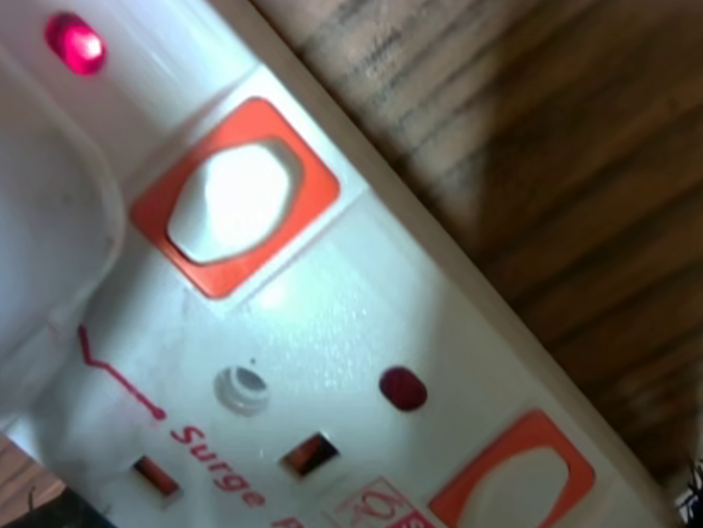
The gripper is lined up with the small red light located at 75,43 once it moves 38 mm left and 72 mm up.
